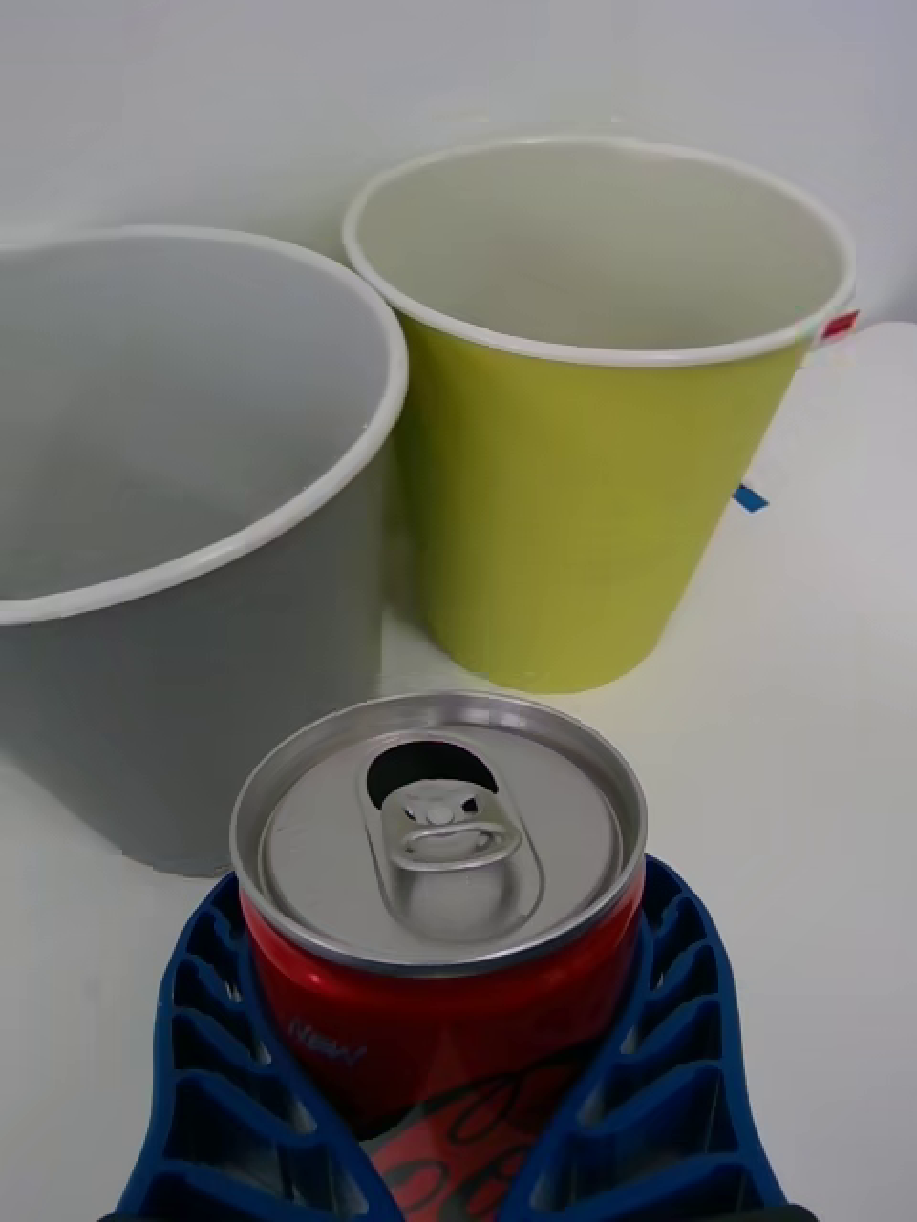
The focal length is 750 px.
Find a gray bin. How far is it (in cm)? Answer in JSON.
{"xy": [191, 482], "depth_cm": 37.7}
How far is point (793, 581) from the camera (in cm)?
49.4
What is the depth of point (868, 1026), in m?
0.322
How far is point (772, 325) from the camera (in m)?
0.339
